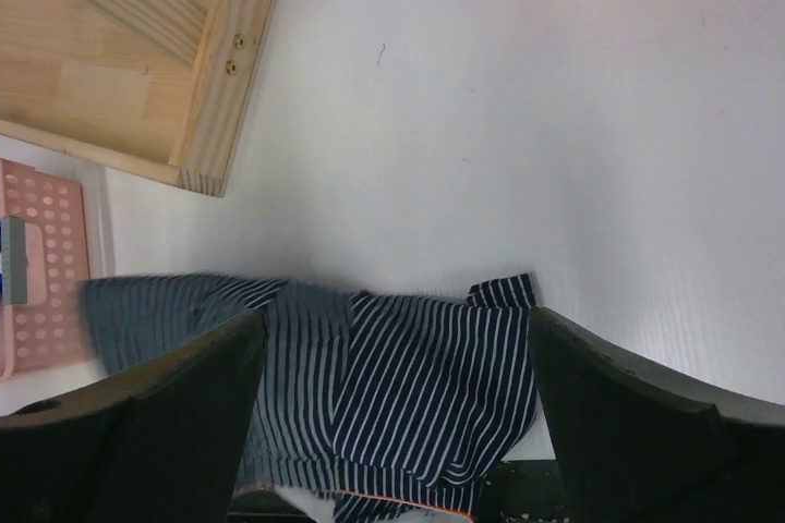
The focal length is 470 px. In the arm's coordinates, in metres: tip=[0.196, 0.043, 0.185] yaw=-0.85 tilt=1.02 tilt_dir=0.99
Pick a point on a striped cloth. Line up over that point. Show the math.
Striped cloth: pixel (396, 394)
Spot straight below the gripper: (501, 307)
Gap right in the picture ≈ -0.065 m
Gap up in the picture ≈ -0.056 m
Picture right, in the arm's axes = (cos(yaw), sin(yaw)) = (cos(-0.85), sin(-0.85)) = (0.660, -0.751)
Picture up, in the arm's axes = (-sin(yaw), cos(yaw)) = (0.751, 0.660)
Move = gap right × picture right + gap up × picture up = -0.065 × (0.660, -0.751) + (-0.056) × (0.751, 0.660) = (-0.085, 0.012) m
New position = tip + move = (0.196, 0.043) + (-0.085, 0.012) = (0.111, 0.055) m
Distance to move = √((-0.085)² + 0.012²) = 0.086 m
Already lined up (within 0.02 m)? 0.086 ≥ 0.02, so no
